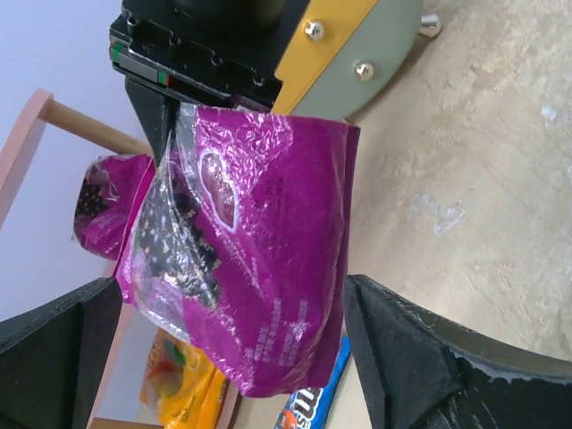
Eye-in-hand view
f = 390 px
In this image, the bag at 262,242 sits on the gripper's right.
